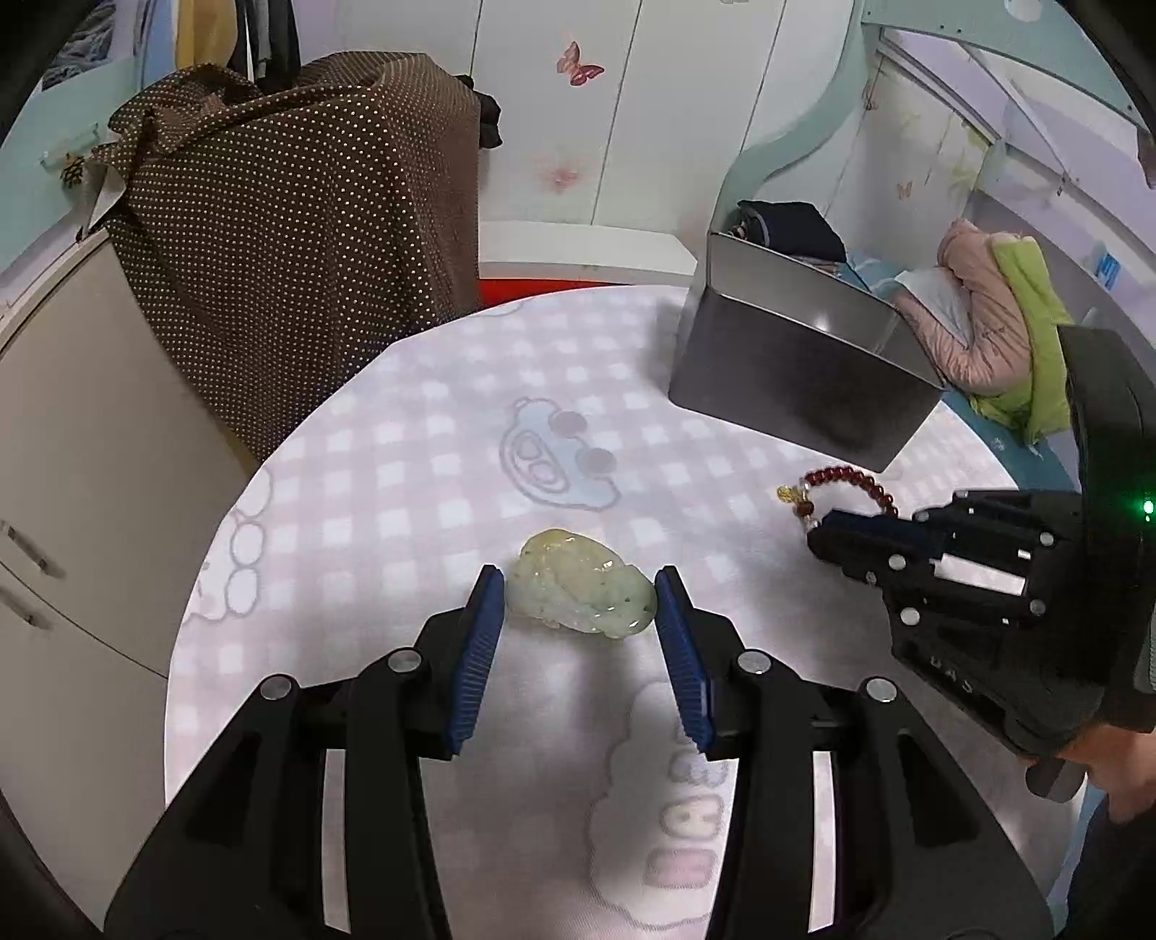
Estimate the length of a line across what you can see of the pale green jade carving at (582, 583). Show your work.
Actual size ≈ 2.6 cm
Edge pixels: (569, 629), (596, 541)
Size in pixels = √((596 - 569)² + (629 - 541)²) = 92 px
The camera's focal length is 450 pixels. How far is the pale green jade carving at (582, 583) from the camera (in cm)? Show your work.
Depth = focal length × actual size / size in pixels = 450 × 2.6 / 92 = 12.7 cm
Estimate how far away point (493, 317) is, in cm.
25.1
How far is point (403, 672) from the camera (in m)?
0.071
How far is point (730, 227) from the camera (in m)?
1.135
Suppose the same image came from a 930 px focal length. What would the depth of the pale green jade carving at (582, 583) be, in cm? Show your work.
Depth = focal length × actual size / size in pixels = 930 × 2.6 / 92 = 26.3 cm
